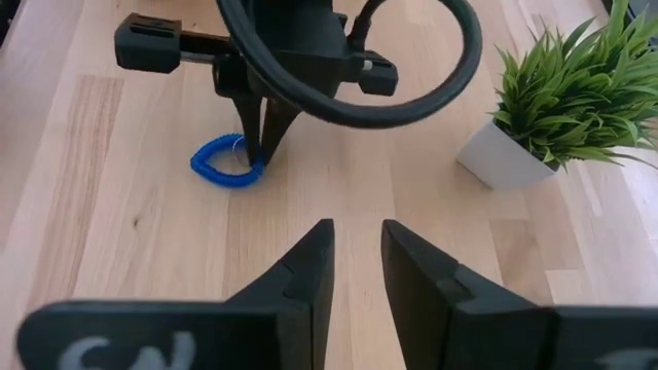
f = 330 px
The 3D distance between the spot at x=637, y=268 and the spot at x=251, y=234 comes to 37.1 cm.
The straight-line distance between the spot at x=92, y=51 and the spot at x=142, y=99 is 6.5 cm.
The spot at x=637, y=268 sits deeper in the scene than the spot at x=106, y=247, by 9.3 cm.
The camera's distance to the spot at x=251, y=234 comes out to 25.8 cm.
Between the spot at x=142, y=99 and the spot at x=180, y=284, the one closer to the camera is the spot at x=180, y=284.
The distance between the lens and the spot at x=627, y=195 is 36.0 cm.
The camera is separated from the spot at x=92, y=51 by 28.7 cm.
